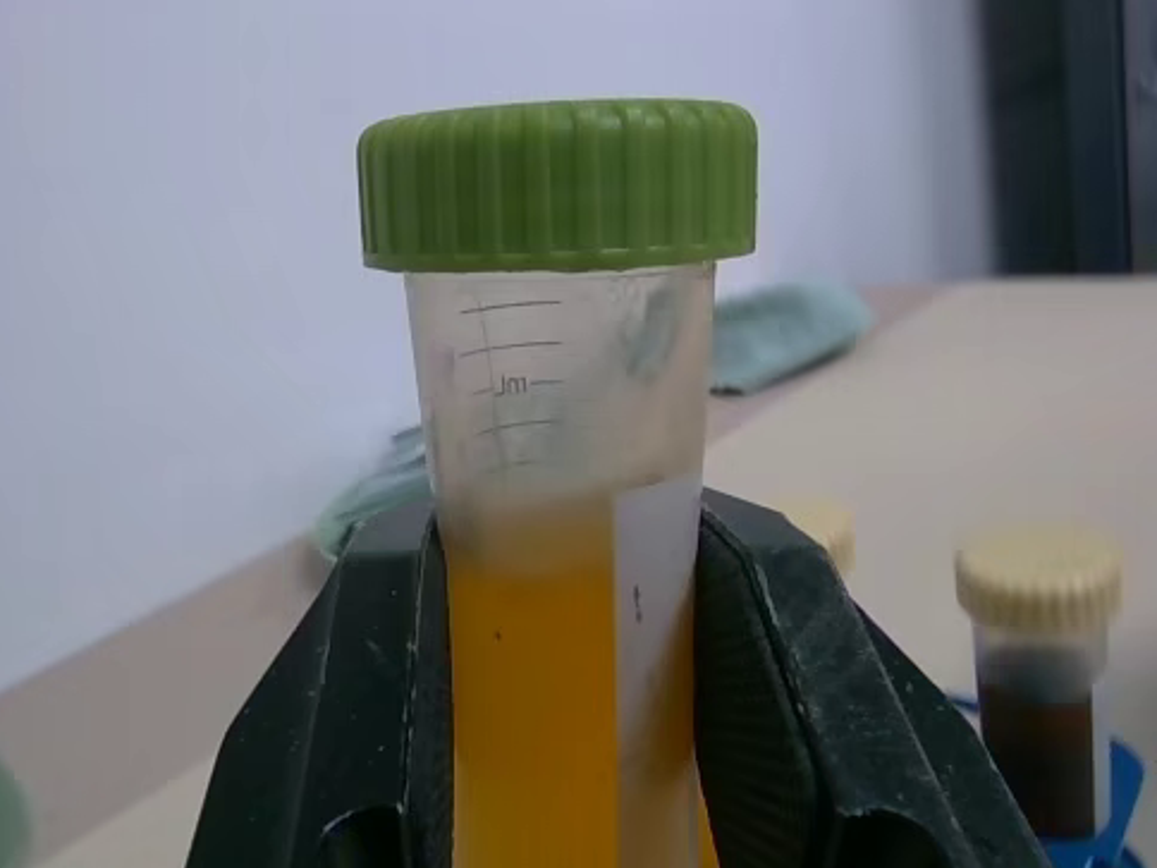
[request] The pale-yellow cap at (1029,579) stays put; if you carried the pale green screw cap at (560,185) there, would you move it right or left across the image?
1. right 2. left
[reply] 1. right
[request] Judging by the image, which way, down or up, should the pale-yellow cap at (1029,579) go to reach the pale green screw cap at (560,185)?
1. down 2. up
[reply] 2. up
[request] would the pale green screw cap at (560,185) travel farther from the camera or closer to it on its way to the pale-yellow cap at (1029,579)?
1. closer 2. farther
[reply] 2. farther
